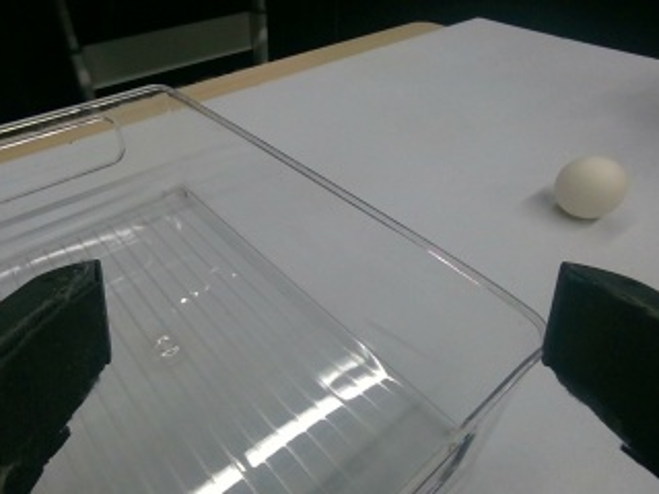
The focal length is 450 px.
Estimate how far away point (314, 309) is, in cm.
24.5
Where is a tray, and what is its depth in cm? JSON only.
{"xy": [190, 309], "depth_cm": 24.6}
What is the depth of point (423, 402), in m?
0.202
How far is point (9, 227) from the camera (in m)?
0.306
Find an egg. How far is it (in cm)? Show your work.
Position in the image: (587, 186)
Edges: (576, 217), (605, 158)
Apparent size = √((605 - 576)² + (217 - 158)²) = 66 px
True size ≈ 4.1 cm
Depth = focal length · true size / apparent size = 450 · 4.1 / 66 = 28.0 cm
